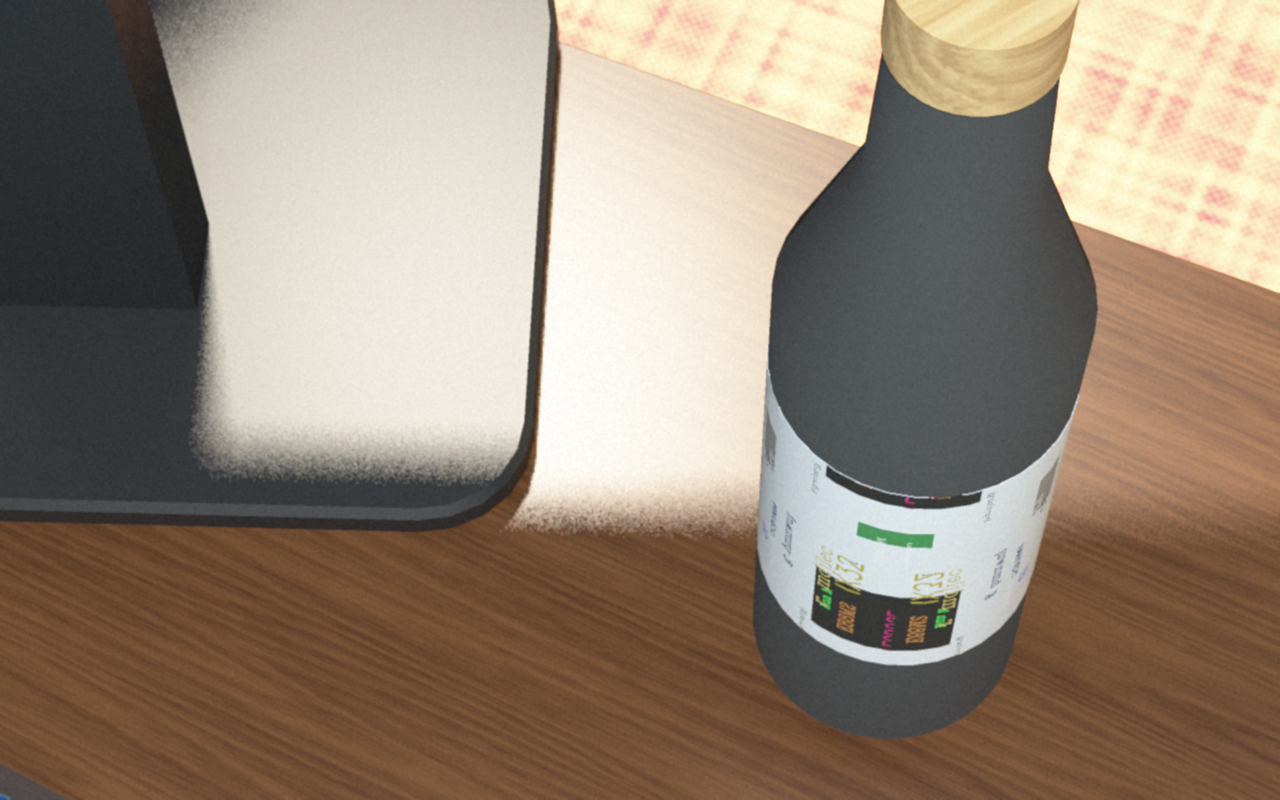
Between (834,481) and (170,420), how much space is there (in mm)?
193

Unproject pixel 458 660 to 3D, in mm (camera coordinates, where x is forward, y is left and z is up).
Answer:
(605, 41, -59)

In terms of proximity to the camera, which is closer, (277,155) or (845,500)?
(845,500)

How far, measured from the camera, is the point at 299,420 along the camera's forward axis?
625 mm

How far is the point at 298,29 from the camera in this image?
2.240 ft

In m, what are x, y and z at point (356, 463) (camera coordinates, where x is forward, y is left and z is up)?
(0.619, 0.066, -0.015)

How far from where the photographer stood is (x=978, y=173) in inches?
16.91

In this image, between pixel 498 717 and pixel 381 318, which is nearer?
pixel 498 717

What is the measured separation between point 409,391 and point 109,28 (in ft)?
0.41

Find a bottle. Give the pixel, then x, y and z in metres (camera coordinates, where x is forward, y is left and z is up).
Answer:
(922,377), at (0.466, -0.050, 0.004)

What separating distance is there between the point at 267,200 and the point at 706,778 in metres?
0.18

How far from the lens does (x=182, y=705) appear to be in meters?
0.60

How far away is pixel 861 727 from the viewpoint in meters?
0.59

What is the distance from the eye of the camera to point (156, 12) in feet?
2.25

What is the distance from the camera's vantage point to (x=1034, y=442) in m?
0.49

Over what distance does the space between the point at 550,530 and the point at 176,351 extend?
100 millimetres

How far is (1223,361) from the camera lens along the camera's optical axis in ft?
2.11

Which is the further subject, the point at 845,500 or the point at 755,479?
the point at 755,479
